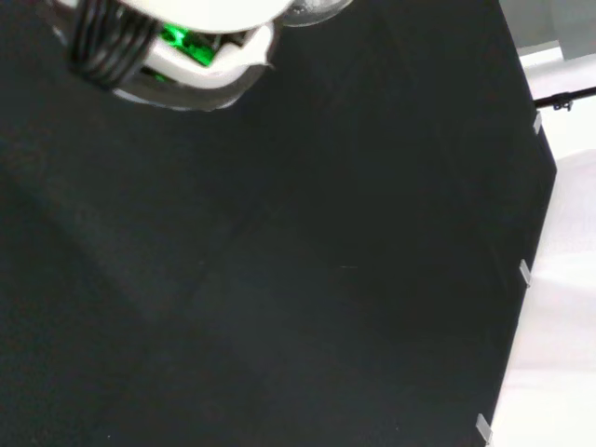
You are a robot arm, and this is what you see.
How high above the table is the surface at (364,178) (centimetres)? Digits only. 0.0
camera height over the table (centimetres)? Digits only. 31.4
